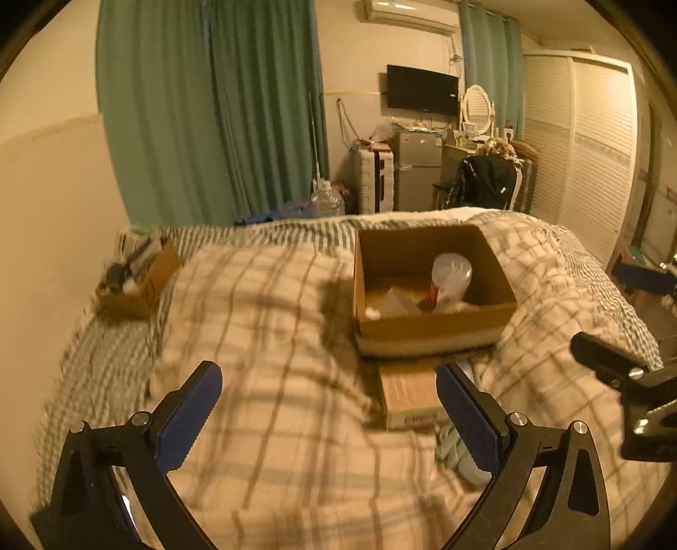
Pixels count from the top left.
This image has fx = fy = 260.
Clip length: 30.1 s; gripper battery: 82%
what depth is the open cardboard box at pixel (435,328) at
about 30 centimetres
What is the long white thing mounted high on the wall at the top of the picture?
It is an air conditioner.
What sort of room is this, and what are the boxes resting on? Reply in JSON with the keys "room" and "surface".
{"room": "bedroom", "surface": "bed with plaid bedding"}
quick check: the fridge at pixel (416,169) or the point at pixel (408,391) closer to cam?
the point at pixel (408,391)
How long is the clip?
30.1 s
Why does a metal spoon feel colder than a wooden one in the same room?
Metal conducts heat away from your hand faster than wood does.
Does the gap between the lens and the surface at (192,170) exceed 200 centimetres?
no
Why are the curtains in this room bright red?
The curtains aren't red; they are green.
